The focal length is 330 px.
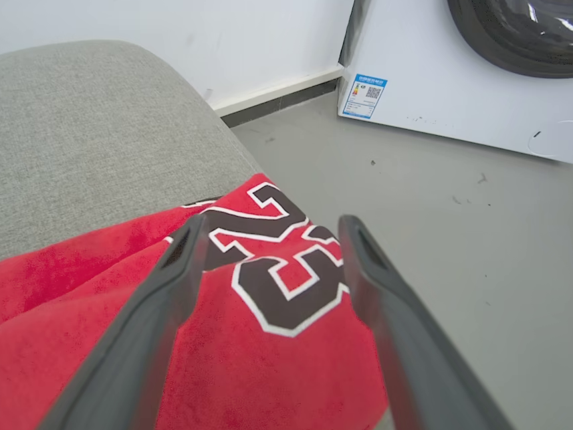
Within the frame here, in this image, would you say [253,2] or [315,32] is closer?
[253,2]

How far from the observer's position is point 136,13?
0.475 meters

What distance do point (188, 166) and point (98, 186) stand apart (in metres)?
0.060

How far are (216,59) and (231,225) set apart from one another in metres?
0.547

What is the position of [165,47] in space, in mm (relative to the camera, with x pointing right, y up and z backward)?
(-210, 291, -544)

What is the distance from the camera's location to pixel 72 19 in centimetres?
42.8

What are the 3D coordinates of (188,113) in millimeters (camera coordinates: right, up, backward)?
(-85, 88, -276)

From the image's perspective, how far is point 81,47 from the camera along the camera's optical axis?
11.98 inches

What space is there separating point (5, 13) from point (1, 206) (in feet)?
1.250

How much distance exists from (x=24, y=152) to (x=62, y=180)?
0.038m

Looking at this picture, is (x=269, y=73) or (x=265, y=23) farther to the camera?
(x=269, y=73)

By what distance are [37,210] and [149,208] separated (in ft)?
0.203

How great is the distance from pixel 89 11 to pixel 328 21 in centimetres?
50.7

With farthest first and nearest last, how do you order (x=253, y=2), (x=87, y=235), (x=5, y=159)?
(x=253, y=2) → (x=5, y=159) → (x=87, y=235)

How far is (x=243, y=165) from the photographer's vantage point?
24.8cm

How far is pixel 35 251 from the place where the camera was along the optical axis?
0.163m

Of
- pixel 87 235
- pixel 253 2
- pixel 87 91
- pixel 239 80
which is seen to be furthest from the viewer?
pixel 239 80

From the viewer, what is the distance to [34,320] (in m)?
0.119

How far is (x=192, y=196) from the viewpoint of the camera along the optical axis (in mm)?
210

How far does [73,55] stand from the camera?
11.45 inches

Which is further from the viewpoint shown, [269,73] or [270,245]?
[269,73]

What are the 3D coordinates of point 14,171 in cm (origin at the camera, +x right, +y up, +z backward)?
(-16.9, 2.7, -18.9)

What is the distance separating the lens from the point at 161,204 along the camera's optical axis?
0.653ft
